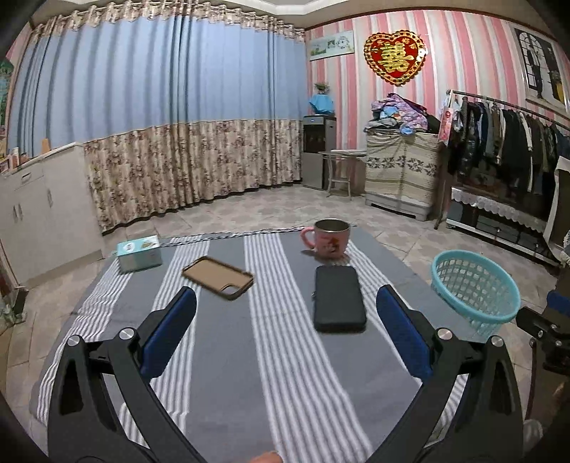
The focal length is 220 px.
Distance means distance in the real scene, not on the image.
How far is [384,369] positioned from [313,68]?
358.2 centimetres

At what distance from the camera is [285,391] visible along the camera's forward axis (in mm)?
199

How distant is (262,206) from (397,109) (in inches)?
69.08

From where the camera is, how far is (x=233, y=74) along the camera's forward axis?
2123 mm

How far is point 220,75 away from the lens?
2.03 metres

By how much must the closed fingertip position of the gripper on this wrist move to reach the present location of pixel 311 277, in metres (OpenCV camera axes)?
(0.050, 0.062, 0.280)

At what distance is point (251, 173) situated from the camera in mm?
2786

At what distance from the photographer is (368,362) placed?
22.8 cm

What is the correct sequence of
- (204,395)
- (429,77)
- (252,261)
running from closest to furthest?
(204,395) → (252,261) → (429,77)

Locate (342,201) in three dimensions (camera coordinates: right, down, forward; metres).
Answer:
(0.658, -0.290, 2.458)

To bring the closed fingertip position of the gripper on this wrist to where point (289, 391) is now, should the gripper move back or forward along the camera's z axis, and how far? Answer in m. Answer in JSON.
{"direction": "forward", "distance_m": 0.069}

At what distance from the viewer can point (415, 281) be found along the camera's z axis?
1.222ft

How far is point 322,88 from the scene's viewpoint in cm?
261.2

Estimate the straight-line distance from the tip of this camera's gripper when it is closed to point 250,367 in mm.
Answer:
178

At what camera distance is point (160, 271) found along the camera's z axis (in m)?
0.42

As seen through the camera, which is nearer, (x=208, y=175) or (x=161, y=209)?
(x=161, y=209)

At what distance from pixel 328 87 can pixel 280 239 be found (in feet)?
9.76

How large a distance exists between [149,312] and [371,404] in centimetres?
35.7

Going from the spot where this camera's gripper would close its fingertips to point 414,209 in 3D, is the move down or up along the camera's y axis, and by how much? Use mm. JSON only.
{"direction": "up", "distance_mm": 205}

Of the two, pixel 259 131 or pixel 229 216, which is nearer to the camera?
pixel 229 216

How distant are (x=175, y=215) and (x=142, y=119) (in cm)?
108.4

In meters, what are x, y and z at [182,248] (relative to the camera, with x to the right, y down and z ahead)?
(-0.261, 0.054, 0.516)

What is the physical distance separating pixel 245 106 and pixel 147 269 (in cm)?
253.1

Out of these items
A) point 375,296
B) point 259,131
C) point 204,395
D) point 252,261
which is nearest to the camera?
point 204,395

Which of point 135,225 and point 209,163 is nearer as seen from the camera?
point 135,225

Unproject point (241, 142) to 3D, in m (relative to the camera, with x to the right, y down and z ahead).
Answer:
(-0.541, -1.034, 2.537)

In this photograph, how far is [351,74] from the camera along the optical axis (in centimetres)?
232.1
